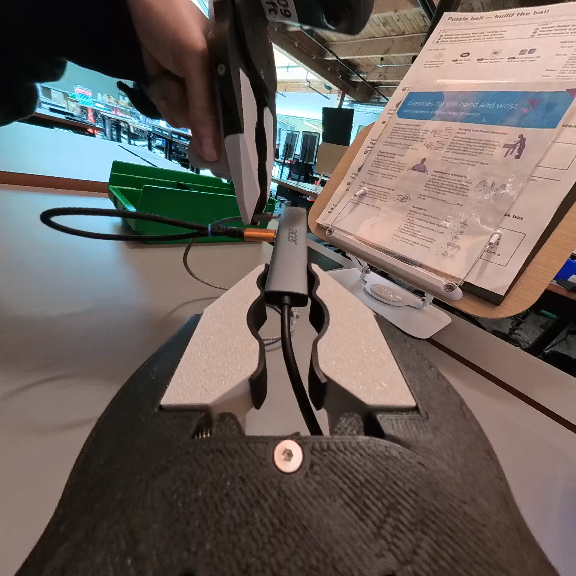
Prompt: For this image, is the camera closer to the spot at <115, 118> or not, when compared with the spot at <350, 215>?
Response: nope

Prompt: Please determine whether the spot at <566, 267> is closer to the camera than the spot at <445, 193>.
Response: nope

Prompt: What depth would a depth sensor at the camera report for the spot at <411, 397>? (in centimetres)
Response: 6.5 centimeters

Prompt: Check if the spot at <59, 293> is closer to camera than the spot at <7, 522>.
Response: nope

